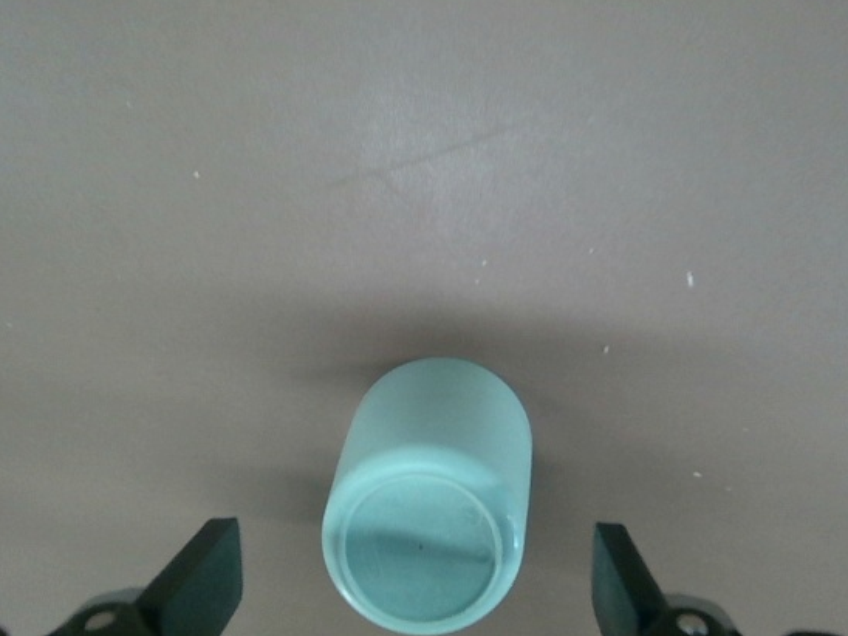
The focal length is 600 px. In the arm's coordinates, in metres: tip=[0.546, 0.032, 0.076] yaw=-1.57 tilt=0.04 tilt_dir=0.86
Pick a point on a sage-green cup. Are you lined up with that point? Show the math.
Sage-green cup: pixel (427, 511)
Spot straight below the gripper: (422, 537)
Offset right in the picture ≈ 0.002 m
Offset up in the picture ≈ 0.009 m
Picture right, in the arm's axes = (cos(yaw), sin(yaw)) = (cos(-1.57), sin(-1.57)) = (0.001, -1.000)
Picture up, in the arm's axes = (-sin(yaw), cos(yaw)) = (1.000, 0.001)
Move = offset right × picture right + offset up × picture up = 0.002 × (0.001, -1.000) + 0.009 × (1.000, 0.001) = (0.009, -0.002) m
New position = tip + move = (0.546, 0.032) + (0.009, -0.002) = (0.555, 0.030) m
Length of the move = √(0.009² + (-0.002)²) = 0.009 m
Lined up (within 0.02 m)? 0.009 < 0.02, so yes
